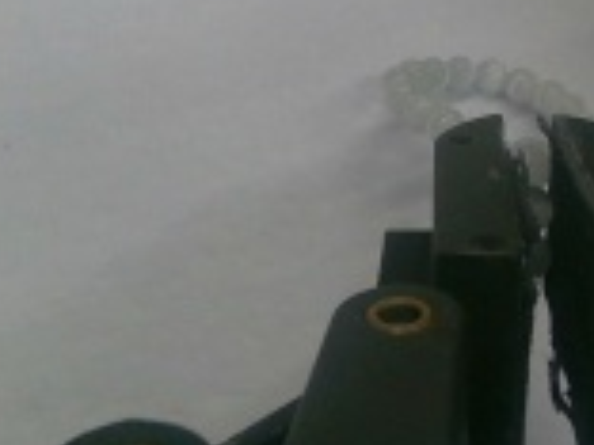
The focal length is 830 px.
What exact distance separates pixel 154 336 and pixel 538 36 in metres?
0.090

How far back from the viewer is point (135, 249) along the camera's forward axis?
13.0 centimetres

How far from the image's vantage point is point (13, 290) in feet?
0.415

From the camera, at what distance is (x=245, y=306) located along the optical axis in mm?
126

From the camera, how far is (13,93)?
0.143 metres

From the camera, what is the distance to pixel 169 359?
0.122m

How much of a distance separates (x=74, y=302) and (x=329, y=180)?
0.042 m

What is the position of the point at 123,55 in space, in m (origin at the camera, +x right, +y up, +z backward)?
(-0.029, 0.029, -0.148)

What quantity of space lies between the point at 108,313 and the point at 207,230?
0.019 m

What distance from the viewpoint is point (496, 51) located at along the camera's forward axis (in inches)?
5.97

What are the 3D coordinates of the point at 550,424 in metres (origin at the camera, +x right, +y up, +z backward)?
(0.032, -0.026, -0.102)

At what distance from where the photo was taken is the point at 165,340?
0.404ft

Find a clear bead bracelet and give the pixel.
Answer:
[531, 108]

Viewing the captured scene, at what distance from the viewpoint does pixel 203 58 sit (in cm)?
14.8

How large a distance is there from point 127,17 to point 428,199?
6.3cm

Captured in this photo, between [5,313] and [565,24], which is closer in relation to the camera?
[5,313]

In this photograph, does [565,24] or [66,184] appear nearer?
[66,184]
